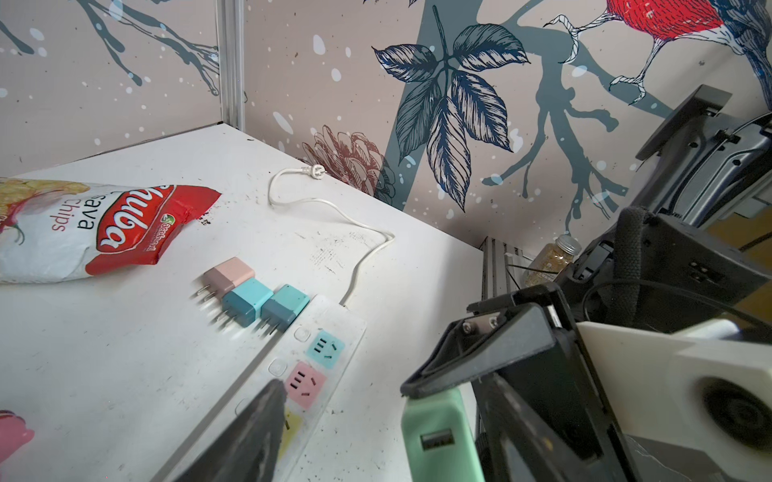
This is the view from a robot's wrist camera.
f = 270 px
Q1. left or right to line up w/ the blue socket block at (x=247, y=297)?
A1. left

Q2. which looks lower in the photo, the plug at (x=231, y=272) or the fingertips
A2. the fingertips

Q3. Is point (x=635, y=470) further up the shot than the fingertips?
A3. no

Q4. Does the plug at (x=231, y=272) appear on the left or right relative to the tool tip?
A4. left

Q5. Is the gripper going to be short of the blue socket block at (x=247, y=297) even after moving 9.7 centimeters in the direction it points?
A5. yes

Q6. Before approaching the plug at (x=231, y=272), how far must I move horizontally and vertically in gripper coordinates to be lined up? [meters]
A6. left 0.192 meters / down 0.108 meters

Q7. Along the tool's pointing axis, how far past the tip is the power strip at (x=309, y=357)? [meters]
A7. 0.148 meters

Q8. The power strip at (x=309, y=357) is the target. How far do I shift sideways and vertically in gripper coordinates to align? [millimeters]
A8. left 79 millimeters / down 156 millimeters

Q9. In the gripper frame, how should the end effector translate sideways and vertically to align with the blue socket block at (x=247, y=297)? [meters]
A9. left 0.162 meters / down 0.123 meters

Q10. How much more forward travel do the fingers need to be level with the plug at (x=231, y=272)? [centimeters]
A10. 23.2 centimeters

